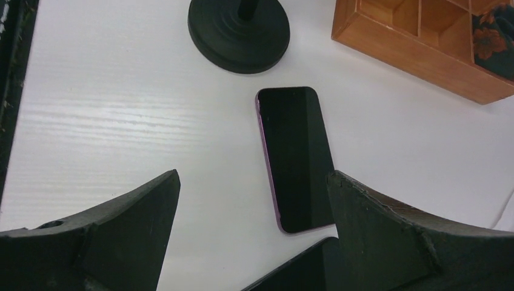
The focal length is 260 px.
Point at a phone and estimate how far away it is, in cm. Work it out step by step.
Position in the image: (295, 140)
Edge pixels: (285, 88), (312, 228)
Span in pixels = sqrt((312 - 285)**2 + (228 - 88)**2) = 143 px
Real span ~ 14.4 cm
Distance from the camera = focal length * real span / span in pixels = 260 * 14.4 / 143 = 26.2 cm
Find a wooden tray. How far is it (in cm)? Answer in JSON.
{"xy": [413, 33], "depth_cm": 31.3}
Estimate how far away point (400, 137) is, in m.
0.321
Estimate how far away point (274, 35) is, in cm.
28.4
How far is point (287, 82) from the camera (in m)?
0.292
